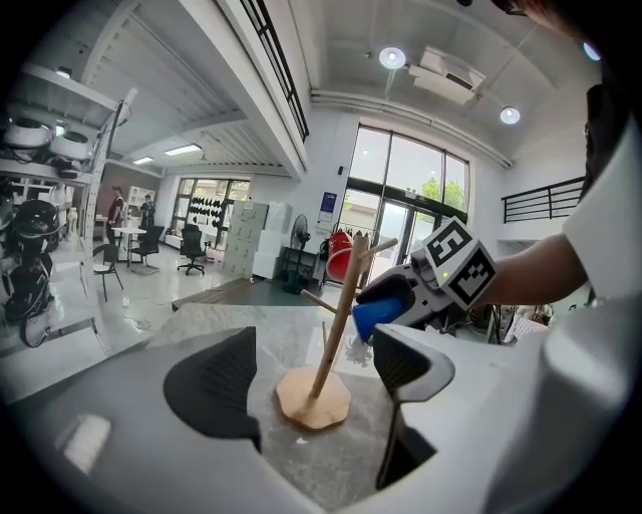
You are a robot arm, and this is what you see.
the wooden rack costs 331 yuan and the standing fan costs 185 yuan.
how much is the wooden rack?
the wooden rack costs 331 yuan.
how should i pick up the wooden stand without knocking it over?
grip the upright post and lift straight up
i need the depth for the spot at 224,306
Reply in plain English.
0.51 m, roughly.
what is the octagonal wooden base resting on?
the wooden base is resting on the grey marbled tabletop.
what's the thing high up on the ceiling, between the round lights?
a white air conditioning unit
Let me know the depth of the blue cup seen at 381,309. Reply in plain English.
Approximately 0.20 m.
